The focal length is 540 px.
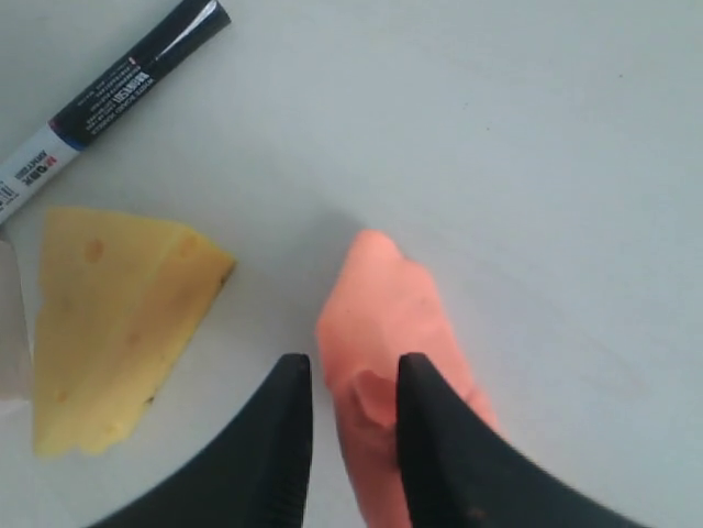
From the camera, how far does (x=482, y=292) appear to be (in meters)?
0.161

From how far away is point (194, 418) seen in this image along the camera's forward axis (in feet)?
0.561

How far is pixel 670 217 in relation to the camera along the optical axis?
15.4cm

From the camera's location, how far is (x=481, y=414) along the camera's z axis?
5.74 inches

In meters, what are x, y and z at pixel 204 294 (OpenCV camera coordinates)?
(-0.047, 0.017, 0.175)

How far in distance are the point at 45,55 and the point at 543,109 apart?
0.703 ft

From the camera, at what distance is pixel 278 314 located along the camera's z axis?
0.575 ft

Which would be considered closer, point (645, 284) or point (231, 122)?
point (645, 284)

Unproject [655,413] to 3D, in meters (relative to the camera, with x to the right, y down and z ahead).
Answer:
(0.078, 0.044, 0.140)

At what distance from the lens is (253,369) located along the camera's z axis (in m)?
0.172

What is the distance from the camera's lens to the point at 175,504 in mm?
65

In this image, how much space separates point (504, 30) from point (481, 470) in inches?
6.22

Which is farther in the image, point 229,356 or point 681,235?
point 229,356

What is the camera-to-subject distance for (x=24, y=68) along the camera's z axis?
0.246m

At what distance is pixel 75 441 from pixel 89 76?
0.153m

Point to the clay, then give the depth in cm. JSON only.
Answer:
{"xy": [387, 309], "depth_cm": 14.8}

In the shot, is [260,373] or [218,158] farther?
[218,158]

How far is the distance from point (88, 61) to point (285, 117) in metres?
0.101
